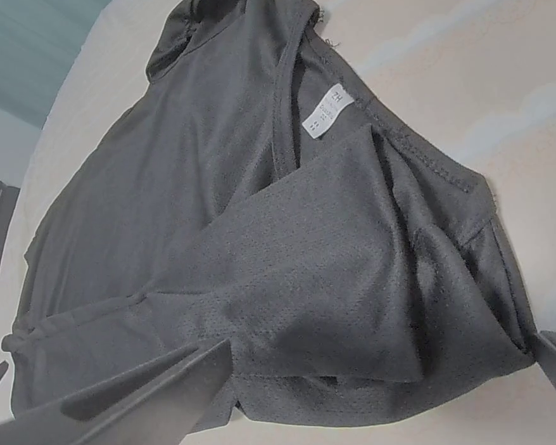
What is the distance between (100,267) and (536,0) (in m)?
0.36

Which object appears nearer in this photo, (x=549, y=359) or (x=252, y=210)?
(x=549, y=359)

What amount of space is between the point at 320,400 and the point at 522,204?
109 mm

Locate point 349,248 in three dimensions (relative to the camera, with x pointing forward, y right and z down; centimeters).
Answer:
(12.1, 2.6, 1.0)

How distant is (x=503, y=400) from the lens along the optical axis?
86 millimetres

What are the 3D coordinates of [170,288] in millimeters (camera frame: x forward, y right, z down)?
(188, -61, 37)

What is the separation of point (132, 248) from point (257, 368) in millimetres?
165

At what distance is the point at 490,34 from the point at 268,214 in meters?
0.14

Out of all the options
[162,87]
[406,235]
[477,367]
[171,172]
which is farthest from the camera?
[162,87]

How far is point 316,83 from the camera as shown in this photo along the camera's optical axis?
0.18m

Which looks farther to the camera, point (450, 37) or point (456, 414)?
point (450, 37)

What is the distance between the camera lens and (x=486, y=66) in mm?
121

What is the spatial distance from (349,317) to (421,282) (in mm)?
28

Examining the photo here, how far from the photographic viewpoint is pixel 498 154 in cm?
11.0

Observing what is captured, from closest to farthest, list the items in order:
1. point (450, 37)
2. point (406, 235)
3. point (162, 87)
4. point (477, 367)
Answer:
point (477, 367), point (406, 235), point (450, 37), point (162, 87)

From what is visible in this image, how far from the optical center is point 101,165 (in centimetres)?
36.5

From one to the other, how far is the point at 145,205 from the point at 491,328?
9.50 inches

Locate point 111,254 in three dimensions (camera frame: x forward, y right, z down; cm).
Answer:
(27.2, -13.8, 2.8)

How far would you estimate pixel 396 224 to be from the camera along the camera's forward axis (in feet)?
0.38

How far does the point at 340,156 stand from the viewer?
0.14 metres

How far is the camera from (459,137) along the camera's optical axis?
123 millimetres

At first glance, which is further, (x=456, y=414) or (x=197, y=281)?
(x=197, y=281)

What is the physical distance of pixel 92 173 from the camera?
0.38 metres
